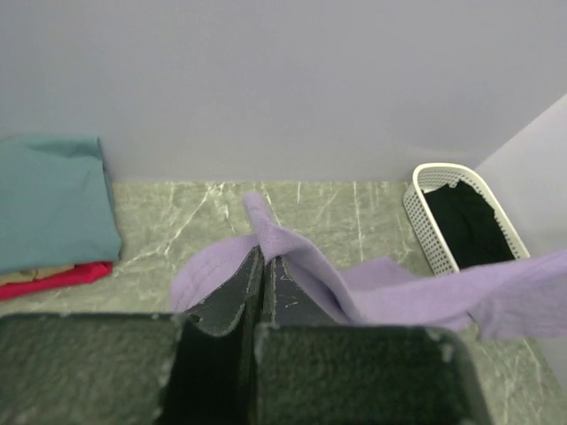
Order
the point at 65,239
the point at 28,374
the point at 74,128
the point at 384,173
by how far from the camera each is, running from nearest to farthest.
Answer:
the point at 28,374 → the point at 65,239 → the point at 74,128 → the point at 384,173

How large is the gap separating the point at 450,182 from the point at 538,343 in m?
0.424

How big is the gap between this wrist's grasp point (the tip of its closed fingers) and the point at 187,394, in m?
0.109

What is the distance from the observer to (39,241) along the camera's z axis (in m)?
0.494

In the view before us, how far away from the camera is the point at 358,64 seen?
56.4 centimetres

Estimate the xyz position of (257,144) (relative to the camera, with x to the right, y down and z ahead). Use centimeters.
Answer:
(-4.9, -13.6, 67.7)

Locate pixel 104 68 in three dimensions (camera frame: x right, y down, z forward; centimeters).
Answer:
(-24.9, -20.4, 47.9)

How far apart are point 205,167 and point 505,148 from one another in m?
0.742

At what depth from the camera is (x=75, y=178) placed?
557mm

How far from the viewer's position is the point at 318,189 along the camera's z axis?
2.666 ft

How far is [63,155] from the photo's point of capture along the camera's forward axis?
562 mm

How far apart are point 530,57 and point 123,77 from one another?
70.4 cm

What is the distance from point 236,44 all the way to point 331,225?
423 millimetres

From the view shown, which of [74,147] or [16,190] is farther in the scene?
[74,147]

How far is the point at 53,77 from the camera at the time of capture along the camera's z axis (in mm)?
474

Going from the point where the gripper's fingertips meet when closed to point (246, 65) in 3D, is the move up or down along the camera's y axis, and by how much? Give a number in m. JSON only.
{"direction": "up", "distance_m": 0.244}

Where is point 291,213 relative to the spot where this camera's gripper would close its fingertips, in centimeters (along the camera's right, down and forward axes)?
(2.5, -2.0, 60.2)

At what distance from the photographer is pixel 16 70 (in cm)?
45.5

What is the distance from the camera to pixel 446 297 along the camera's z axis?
1.251ft

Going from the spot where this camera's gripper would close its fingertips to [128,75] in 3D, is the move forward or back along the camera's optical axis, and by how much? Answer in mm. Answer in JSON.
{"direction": "forward", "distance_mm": 347}

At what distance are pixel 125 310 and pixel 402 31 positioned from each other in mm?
617

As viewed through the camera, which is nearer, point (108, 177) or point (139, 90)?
point (139, 90)

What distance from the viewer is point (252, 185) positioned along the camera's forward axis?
76.3 centimetres

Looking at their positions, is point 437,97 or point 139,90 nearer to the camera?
point 139,90

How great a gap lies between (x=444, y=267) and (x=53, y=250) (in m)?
0.722

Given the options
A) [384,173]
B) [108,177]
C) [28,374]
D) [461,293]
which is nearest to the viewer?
[28,374]

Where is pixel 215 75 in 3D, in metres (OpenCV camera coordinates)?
(-0.102, -0.213, 0.528)
